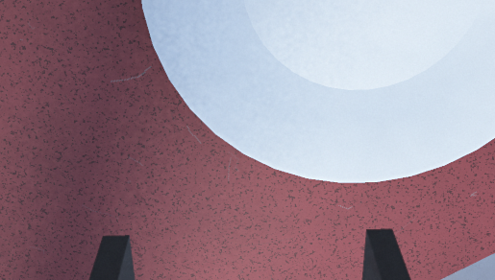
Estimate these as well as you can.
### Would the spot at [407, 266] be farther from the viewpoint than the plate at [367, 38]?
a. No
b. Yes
b

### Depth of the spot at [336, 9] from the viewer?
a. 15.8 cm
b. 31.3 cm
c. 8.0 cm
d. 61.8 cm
b

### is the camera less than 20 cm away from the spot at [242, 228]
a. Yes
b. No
b

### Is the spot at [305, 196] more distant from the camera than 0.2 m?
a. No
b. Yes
b

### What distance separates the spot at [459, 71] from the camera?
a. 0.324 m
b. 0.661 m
a

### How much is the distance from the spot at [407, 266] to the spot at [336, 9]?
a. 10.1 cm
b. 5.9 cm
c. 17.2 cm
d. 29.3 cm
c

